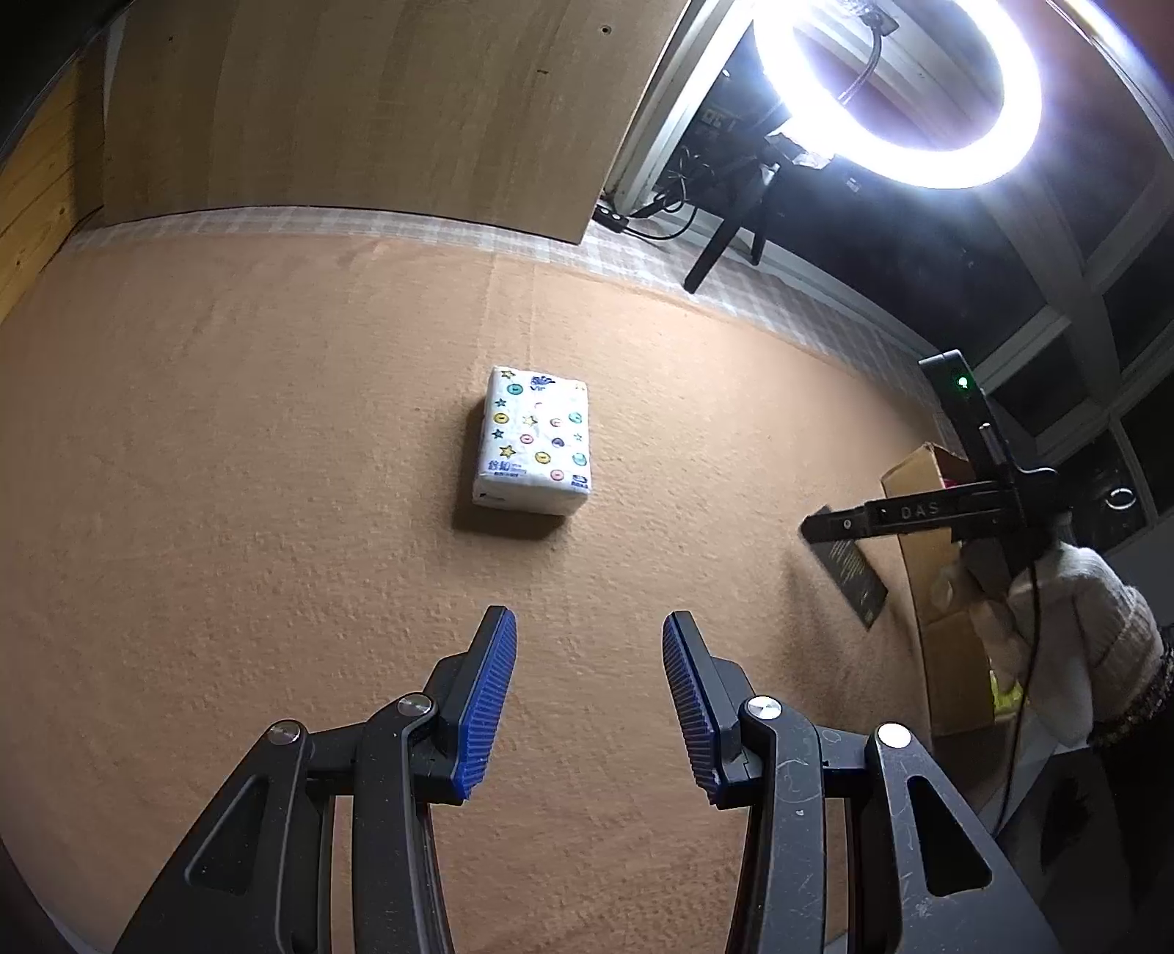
<question>Which edge should a side-to-side scan start from, right or left, if the checked cloth strip is meant to come ahead of the white tissue pack?</question>
<answer>right</answer>
<question>Which way in the image should the white tissue pack be dragged so it ends up nearer the checked cloth strip, left or right?</question>
<answer>right</answer>
